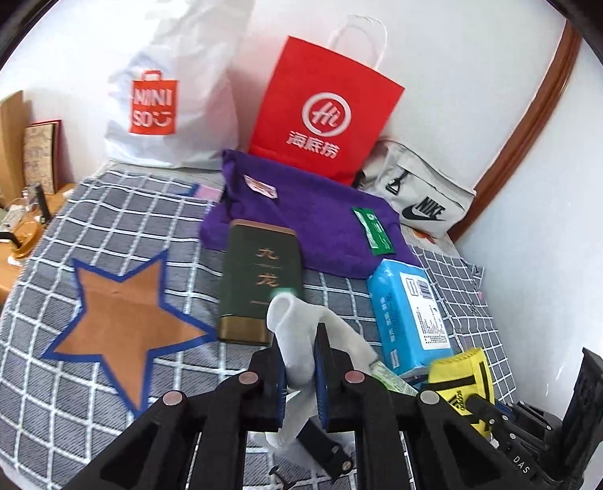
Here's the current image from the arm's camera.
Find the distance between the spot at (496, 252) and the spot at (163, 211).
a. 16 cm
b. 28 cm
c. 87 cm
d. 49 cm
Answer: c
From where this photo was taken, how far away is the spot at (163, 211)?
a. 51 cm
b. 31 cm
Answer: b
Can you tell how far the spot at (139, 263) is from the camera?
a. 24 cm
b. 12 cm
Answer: a
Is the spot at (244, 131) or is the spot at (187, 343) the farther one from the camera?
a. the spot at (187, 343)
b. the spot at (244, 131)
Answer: b
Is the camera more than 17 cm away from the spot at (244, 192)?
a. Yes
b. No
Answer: a
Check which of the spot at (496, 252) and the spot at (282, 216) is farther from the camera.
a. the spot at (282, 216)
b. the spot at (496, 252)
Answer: b
